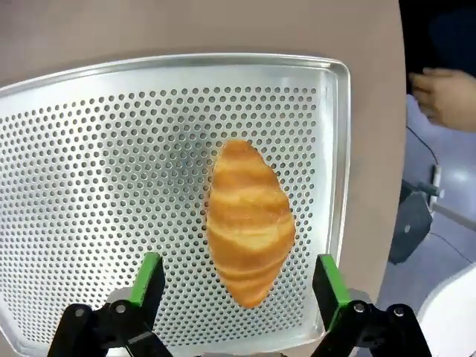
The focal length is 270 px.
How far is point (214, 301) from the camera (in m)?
0.246
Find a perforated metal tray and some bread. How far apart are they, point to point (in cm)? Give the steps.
Perforated metal tray: pixel (109, 145), depth ~ 19.3 cm
Bread: pixel (250, 222), depth ~ 18.0 cm
Offset across the image ~ 12.2 cm
Depth offset = 19.3 - 18.0 = 1.3 cm
Distance = sqrt(offset across the image**2 + depth offset**2) = sqrt(12.2**2 + 1.3**2) = 12.3 cm
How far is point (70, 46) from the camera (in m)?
0.164
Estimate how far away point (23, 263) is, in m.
0.198
